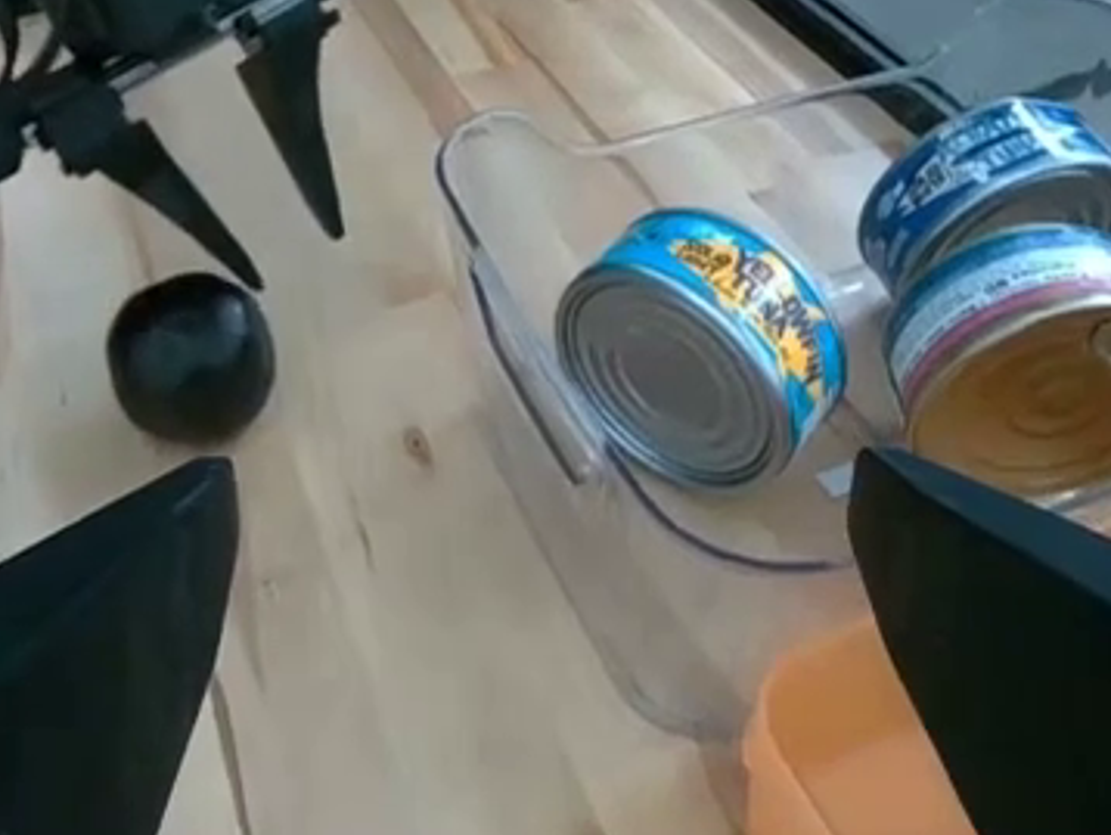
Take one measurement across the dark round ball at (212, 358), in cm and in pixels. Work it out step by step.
True size ≈ 5.3 cm
Edge pixels: (107, 358), (274, 358)
Size in the image = 274 - 107 = 167 px
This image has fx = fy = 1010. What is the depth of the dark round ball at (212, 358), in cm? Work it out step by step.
Distance from the camera = focal length × true size / size in the image = 1010 × 5.3 / 167 = 32.1 cm
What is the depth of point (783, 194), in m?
0.442
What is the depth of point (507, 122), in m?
0.480
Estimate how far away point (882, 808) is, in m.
0.259
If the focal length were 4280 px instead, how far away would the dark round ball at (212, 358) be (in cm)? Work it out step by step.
Distance from the camera = focal length × true size / size in the image = 4280 × 5.3 / 167 = 135.8 cm
